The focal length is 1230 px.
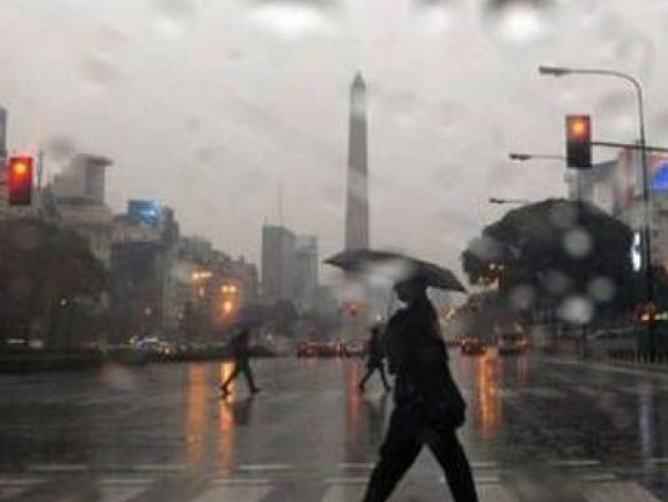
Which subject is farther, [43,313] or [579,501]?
[43,313]

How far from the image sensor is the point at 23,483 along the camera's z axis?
1120cm

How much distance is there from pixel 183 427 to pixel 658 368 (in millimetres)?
32598

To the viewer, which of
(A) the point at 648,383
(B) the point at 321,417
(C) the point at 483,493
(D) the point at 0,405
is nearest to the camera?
(C) the point at 483,493

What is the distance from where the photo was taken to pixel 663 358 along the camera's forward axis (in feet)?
196

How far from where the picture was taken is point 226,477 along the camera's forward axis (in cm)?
1145

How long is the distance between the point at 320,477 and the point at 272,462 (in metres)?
1.46

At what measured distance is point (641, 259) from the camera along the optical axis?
67694mm

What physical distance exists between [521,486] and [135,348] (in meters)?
56.8

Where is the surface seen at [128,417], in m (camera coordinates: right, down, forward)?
(-3.29, 2.67, 20.30)

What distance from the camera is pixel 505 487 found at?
34.3 ft

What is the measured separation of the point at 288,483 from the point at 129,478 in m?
1.53

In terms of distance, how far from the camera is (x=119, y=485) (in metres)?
11.0

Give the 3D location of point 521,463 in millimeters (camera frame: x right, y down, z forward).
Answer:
(1894, 2138, 12356)

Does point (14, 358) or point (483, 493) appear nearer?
point (483, 493)

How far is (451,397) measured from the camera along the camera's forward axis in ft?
26.4

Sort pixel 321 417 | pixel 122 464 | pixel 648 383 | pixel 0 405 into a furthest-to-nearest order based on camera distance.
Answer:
pixel 648 383
pixel 0 405
pixel 321 417
pixel 122 464

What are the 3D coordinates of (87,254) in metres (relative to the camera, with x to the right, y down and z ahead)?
(-14.69, 0.16, 75.39)

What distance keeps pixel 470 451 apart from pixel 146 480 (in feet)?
13.4

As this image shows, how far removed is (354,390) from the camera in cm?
2881

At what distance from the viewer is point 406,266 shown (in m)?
9.19

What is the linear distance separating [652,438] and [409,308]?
24.5ft

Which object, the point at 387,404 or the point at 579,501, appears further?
the point at 387,404
